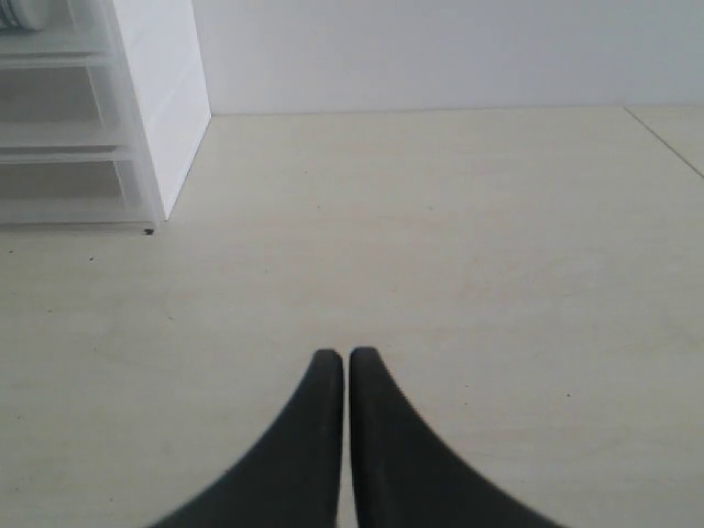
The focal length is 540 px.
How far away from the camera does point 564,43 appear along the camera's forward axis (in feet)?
2.09

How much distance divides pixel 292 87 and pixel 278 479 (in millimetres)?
627

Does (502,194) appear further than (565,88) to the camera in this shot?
No

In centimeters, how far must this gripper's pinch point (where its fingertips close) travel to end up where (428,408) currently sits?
21.4

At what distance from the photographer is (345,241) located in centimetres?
45.8

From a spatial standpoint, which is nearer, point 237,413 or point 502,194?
point 237,413

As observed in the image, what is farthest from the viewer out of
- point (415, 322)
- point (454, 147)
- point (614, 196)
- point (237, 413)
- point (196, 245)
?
point (454, 147)

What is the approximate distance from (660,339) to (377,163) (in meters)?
0.31

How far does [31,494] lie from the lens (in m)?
0.28

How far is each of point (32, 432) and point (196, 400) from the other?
0.09 meters

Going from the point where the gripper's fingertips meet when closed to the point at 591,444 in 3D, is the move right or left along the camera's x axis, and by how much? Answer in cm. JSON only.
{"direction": "right", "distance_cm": 13.2}

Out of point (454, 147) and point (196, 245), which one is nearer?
point (196, 245)

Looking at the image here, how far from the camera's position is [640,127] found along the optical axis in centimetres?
64.1

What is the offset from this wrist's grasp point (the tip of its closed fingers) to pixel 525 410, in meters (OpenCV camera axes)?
(0.102, 0.066, 0.196)

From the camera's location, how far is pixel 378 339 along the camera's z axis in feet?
1.19

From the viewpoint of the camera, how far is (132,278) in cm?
42.1

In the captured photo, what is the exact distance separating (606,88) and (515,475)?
0.55m

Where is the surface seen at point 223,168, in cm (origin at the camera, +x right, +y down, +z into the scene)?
(-13.2, -7.6, 56.8)

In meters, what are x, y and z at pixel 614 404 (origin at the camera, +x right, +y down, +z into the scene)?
(0.154, 0.095, 0.319)

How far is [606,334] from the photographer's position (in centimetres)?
36.5

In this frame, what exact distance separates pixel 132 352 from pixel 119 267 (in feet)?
0.33

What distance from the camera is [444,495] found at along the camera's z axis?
0.07 meters

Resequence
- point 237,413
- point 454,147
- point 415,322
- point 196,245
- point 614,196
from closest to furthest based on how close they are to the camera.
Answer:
1. point 237,413
2. point 415,322
3. point 196,245
4. point 614,196
5. point 454,147

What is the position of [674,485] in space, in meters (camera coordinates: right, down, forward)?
(0.165, 0.124, 0.278)

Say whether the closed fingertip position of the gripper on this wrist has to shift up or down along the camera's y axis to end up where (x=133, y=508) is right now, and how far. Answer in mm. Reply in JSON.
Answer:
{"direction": "down", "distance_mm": 101}

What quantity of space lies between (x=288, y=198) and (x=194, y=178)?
10.7 cm

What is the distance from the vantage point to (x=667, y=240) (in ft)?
1.49
